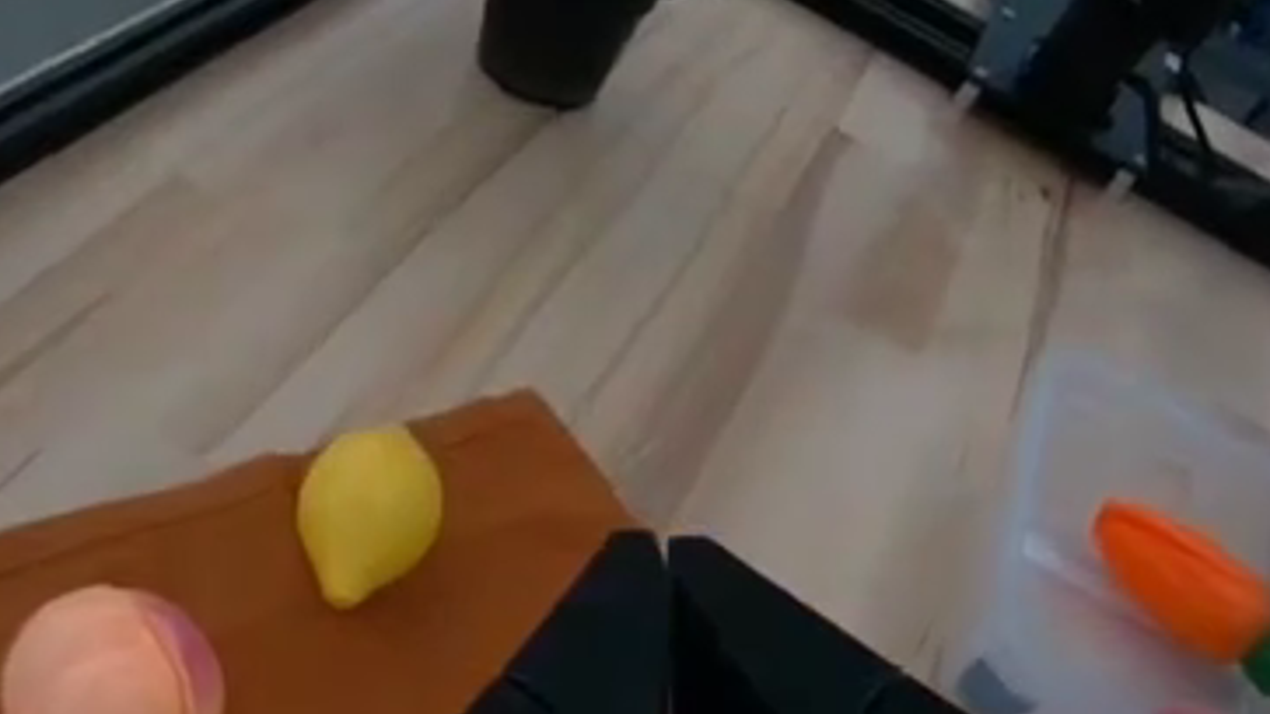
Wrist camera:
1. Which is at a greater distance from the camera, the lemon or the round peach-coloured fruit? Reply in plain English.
In terms of distance to the camera, between the lemon and the round peach-coloured fruit the larger belongs to the lemon.
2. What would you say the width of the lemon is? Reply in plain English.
A grasp on the lemon requires a jaw opening of about 4.4 cm.
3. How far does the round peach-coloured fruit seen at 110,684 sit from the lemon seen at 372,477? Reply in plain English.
A string stretched from the lemon seen at 372,477 to the round peach-coloured fruit seen at 110,684 would measure 9.6 cm.
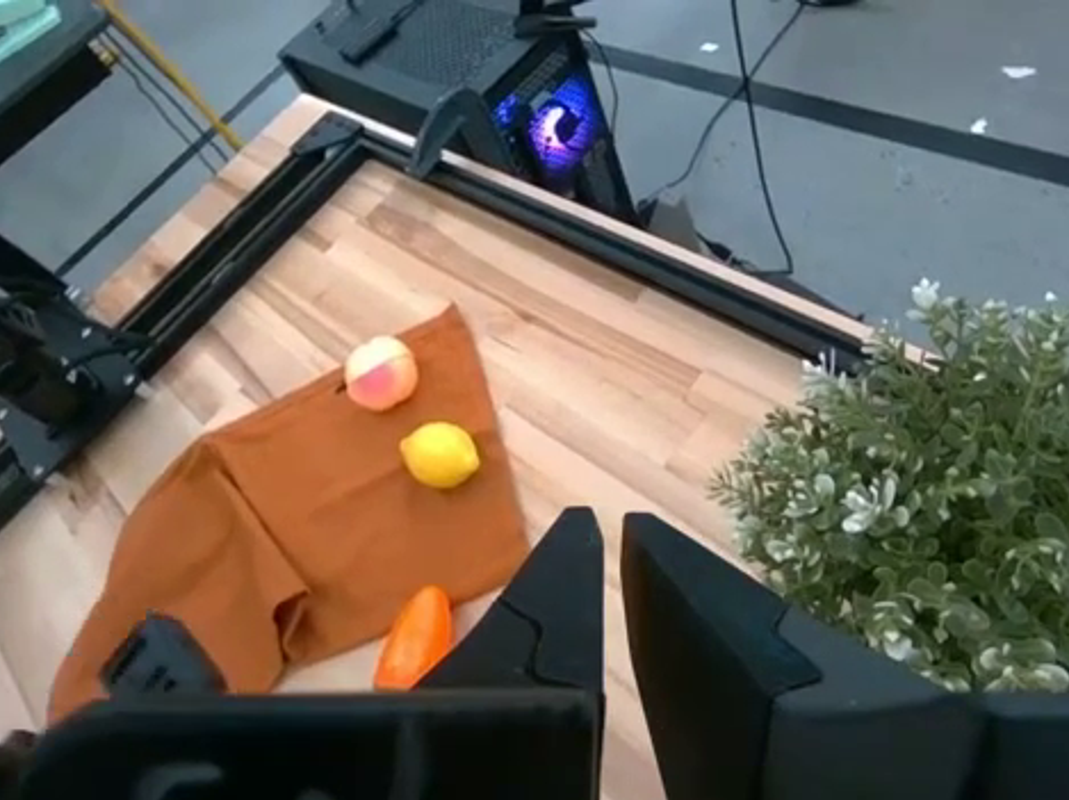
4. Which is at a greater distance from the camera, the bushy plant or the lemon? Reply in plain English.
In terms of distance to the camera, between the bushy plant and the lemon the larger belongs to the lemon.
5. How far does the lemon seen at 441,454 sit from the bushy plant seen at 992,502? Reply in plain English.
A string stretched from the bushy plant seen at 992,502 to the lemon seen at 441,454 would measure 33.0 cm.
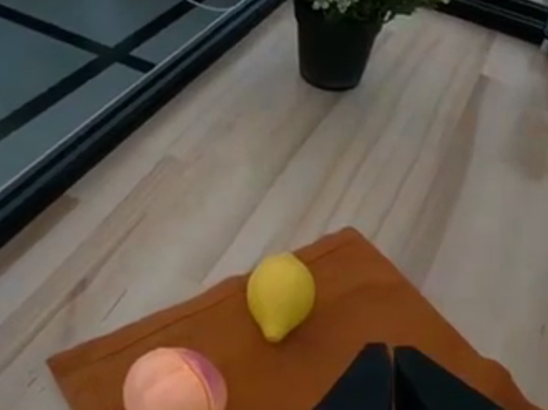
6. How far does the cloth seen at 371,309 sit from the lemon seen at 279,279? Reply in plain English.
A string stretched from the lemon seen at 279,279 to the cloth seen at 371,309 would measure 7.4 cm.
